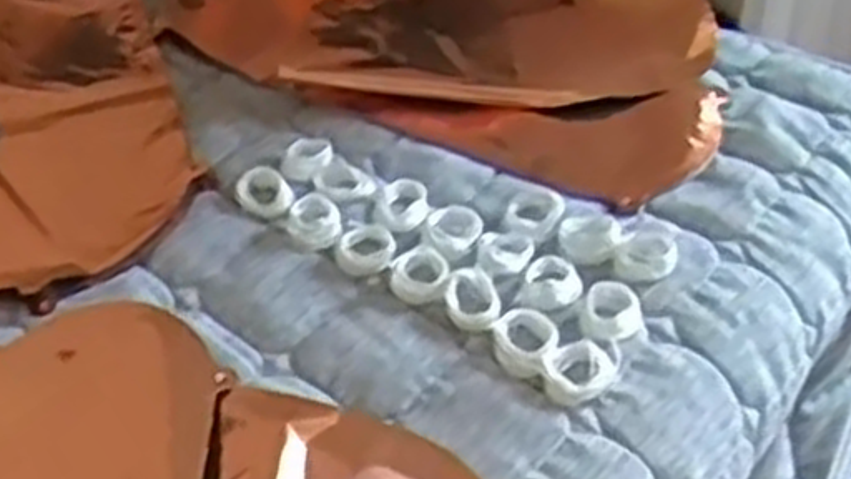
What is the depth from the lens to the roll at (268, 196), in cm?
64.4
